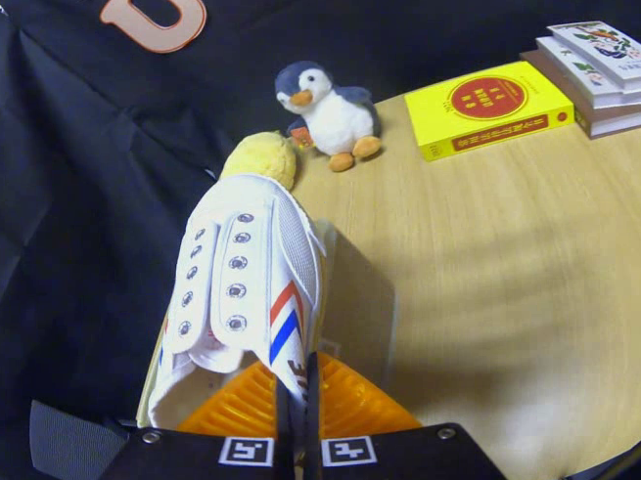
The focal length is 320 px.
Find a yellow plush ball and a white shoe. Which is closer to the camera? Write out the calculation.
Yellow plush ball: pixel (259, 155), depth ≈ 57.7 cm
White shoe: pixel (243, 278), depth ≈ 14.3 cm
Compare the depths: 14.3 < 57.7
Closer: white shoe
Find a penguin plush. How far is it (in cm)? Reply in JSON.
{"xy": [332, 113], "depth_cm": 51.3}
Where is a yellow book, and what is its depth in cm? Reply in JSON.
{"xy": [487, 109], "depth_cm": 40.2}
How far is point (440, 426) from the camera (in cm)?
6.4
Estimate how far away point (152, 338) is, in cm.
99.2
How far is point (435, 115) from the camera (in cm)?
46.2
